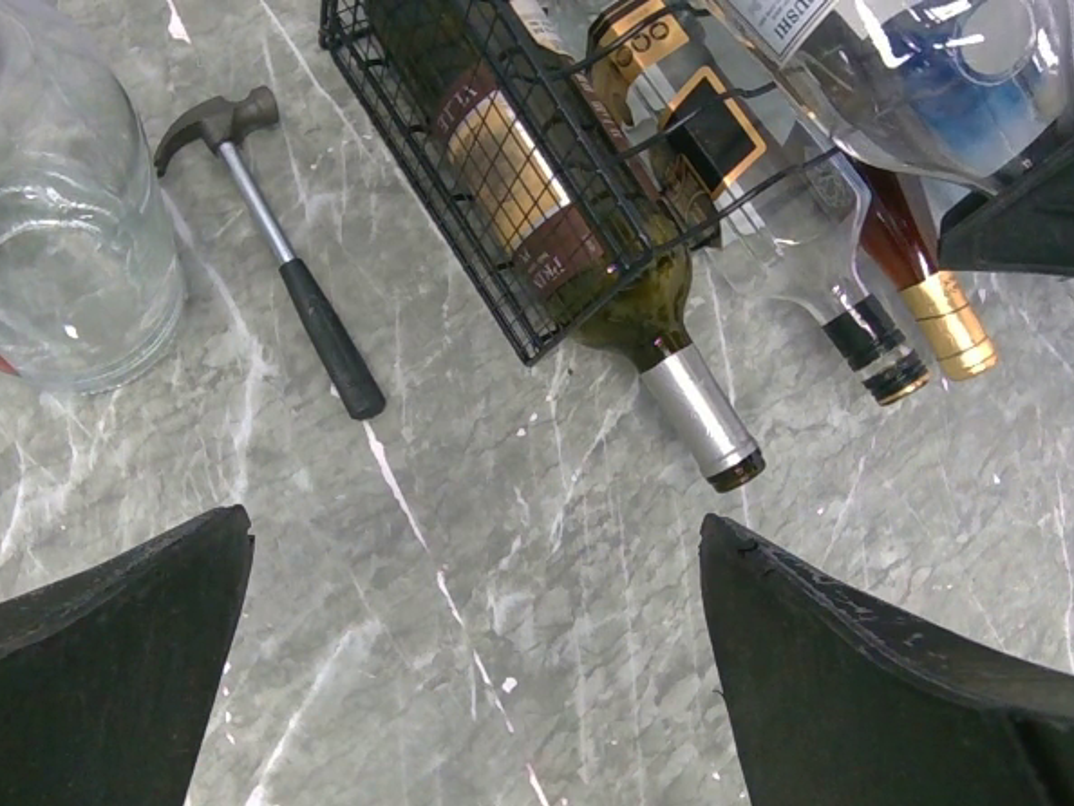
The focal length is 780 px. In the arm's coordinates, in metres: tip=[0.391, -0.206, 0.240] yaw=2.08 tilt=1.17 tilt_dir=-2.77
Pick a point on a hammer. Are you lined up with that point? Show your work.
Hammer: pixel (216, 125)
Spot straight below the gripper: (348, 595)
Offset right in the image ≈ -0.077 m
Offset up in the image ≈ 0.210 m
Image right, in the arm's axes = (cos(yaw), sin(yaw)) = (cos(2.08), sin(2.08)) = (-0.487, 0.873)
Image up, in the arm's axes = (-sin(yaw), cos(yaw)) = (-0.873, -0.487)
Move = offset right × image right + offset up × image up = -0.077 × (-0.487, 0.873) + 0.210 × (-0.873, -0.487) = (-0.146, -0.169) m
Goal = tip + move = (0.391, -0.206) + (-0.146, -0.169) = (0.245, -0.375) m
Distance to move = √((-0.146)² + (-0.169)²) = 0.223 m
Lined up (within 0.02 m)? 0.223 ≥ 0.02, so no
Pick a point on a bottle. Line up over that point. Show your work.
Bottle: pixel (451, 46)
Spot straight below the gripper: (348, 595)
Offset right in the image ≈ 0.023 m
Offset up in the image ≈ 0.236 m
Image right, in the arm's axes = (cos(yaw), sin(yaw)) = (cos(2.08), sin(2.08)) = (-0.487, 0.873)
Image up, in the arm's axes = (-sin(yaw), cos(yaw)) = (-0.873, -0.487)
Move = offset right × image right + offset up × image up = 0.023 × (-0.487, 0.873) + 0.236 × (-0.873, -0.487) = (-0.217, -0.095) m
Goal = tip + move = (0.391, -0.206) + (-0.217, -0.095) = (0.174, -0.301) m
Distance to move = √((-0.217)² + (-0.095)²) = 0.237 m
Lined up to begin with (within 0.02 m)? 0.237 ≥ 0.02, so no
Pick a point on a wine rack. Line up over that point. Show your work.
Wine rack: pixel (583, 154)
Spot straight below the gripper: (348, 595)
Offset right in the image ≈ 0.080 m
Offset up in the image ≈ 0.184 m
Image right, in the arm's axes = (cos(yaw), sin(yaw)) = (cos(2.08), sin(2.08)) = (-0.487, 0.873)
Image up, in the arm's axes = (-sin(yaw), cos(yaw)) = (-0.873, -0.487)
Move = offset right × image right + offset up × image up = 0.080 × (-0.487, 0.873) + 0.184 × (-0.873, -0.487) = (-0.200, -0.020) m
Goal = tip + move = (0.391, -0.206) + (-0.200, -0.020) = (0.191, -0.226) m
Distance to move = √((-0.200)² + (-0.020)²) = 0.201 m
Lined up to begin with (within 0.02 m)? 0.201 ≥ 0.02, so no
